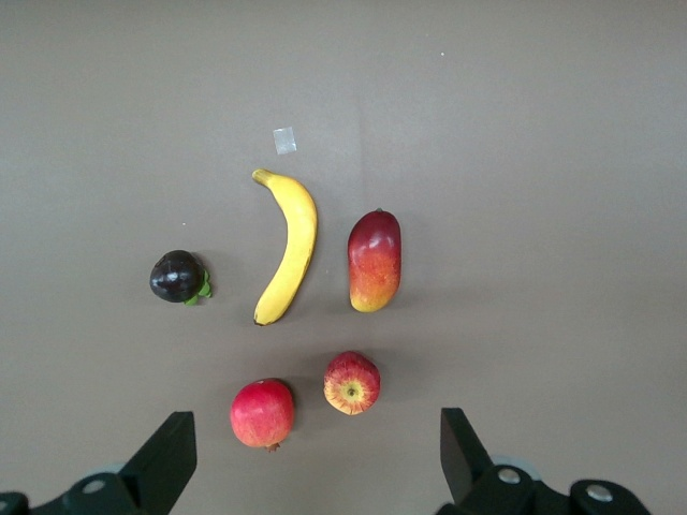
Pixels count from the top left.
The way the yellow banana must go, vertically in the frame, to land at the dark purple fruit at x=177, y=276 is down.
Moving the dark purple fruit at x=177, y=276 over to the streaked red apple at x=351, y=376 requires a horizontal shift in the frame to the right.
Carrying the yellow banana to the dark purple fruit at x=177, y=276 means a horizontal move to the left in the frame.
